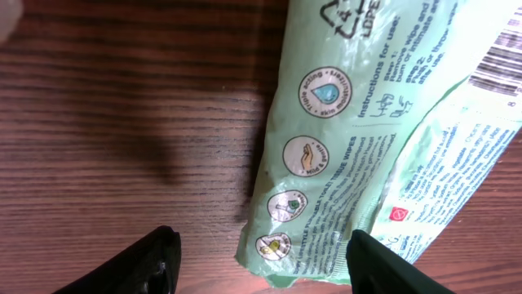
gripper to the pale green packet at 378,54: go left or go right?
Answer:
right
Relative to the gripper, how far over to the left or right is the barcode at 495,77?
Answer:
0.062 m to the right
